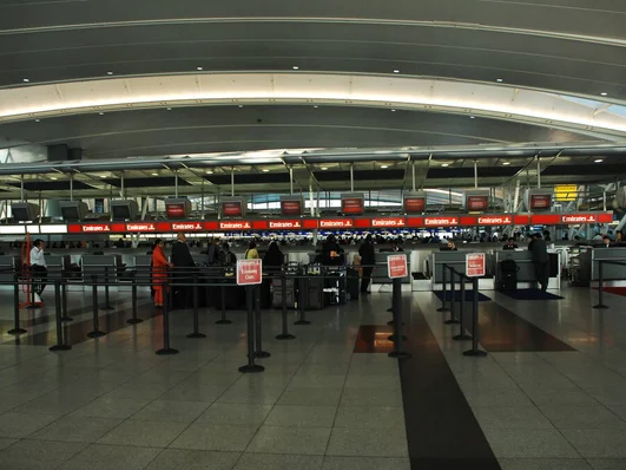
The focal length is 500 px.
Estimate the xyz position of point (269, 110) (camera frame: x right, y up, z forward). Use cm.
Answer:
(-205, 585, 2354)

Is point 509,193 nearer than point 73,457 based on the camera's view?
No

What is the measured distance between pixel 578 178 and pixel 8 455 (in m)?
29.1

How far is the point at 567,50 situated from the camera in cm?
1500

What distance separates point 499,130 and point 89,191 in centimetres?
2154

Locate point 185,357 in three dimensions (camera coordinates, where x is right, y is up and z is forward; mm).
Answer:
(-1976, -1893, 7766)

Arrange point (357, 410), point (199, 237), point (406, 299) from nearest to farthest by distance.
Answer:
point (357, 410) → point (406, 299) → point (199, 237)

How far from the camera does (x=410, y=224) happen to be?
18044mm

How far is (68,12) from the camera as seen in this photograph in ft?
42.4

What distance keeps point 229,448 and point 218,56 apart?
15.0 metres

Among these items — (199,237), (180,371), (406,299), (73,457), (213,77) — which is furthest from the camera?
(199,237)

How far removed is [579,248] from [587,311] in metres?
8.23

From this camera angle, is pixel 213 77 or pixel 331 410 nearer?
pixel 331 410

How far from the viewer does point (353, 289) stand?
15.0 m

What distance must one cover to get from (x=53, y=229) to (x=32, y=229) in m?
0.76

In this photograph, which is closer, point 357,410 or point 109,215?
point 357,410

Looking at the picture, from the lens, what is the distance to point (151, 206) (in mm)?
35459

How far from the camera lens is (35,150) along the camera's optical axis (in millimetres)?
28210

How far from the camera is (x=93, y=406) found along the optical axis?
548 centimetres

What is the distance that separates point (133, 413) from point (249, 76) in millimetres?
18579

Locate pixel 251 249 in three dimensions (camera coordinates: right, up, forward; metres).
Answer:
(-1.70, -0.41, 13.85)

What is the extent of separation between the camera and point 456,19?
44.9 feet

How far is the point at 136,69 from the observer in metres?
17.8
